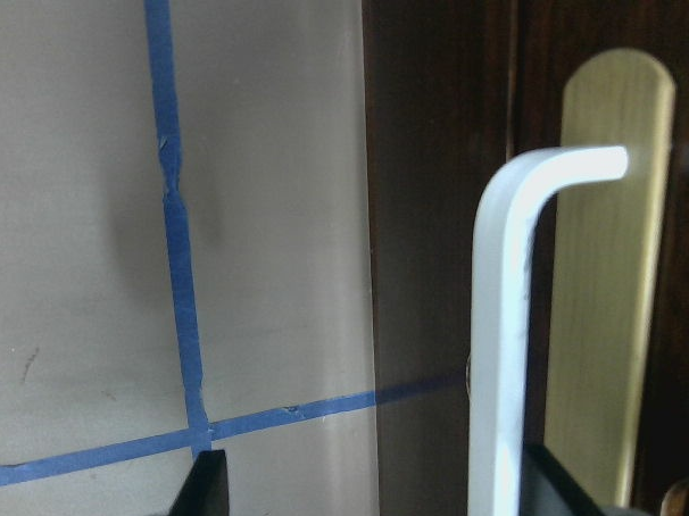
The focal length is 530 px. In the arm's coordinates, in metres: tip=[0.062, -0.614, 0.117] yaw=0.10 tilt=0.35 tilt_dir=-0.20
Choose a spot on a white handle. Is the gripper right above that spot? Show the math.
White handle: at (497, 341)
Spot straight below the gripper: (275, 339)
Gap right in the picture: about 0.017 m
Gap up in the picture: about 0.049 m
Picture right, in the arm's axes = (cos(yaw), sin(yaw)) = (cos(0.10), sin(0.10)) = (0.995, 0.100)
Picture up, in the arm's axes = (-sin(yaw), cos(yaw)) = (-0.100, 0.995)
Move = gap right * picture right + gap up * picture up = 0.017 * (0.995, 0.100) + 0.049 * (-0.100, 0.995) = (0.012, 0.050) m
Target = tip + move = (0.062, -0.614) + (0.012, 0.050) = (0.074, -0.564) m
Distance to move = sqrt(0.012^2 + 0.050^2) = 0.051 m
Lined up (within 0.02 m)? 0.051 >= 0.02, so no
